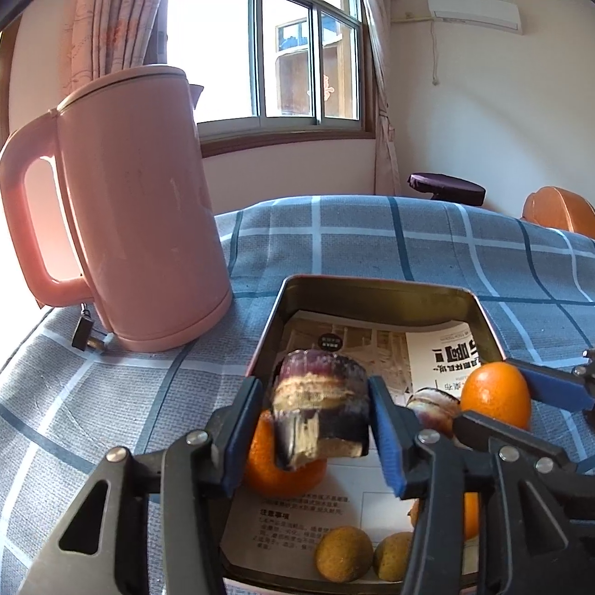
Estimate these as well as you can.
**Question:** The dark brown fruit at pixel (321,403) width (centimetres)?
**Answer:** roughly 3.7 cm

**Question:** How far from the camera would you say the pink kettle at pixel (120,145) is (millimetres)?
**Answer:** roughly 133 mm

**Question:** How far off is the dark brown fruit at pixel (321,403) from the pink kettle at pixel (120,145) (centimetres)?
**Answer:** roughly 20.3 cm

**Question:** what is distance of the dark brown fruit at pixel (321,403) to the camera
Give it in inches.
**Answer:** roughly 3.7 in

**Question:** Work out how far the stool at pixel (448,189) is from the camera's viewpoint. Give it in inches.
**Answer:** roughly 65.4 in

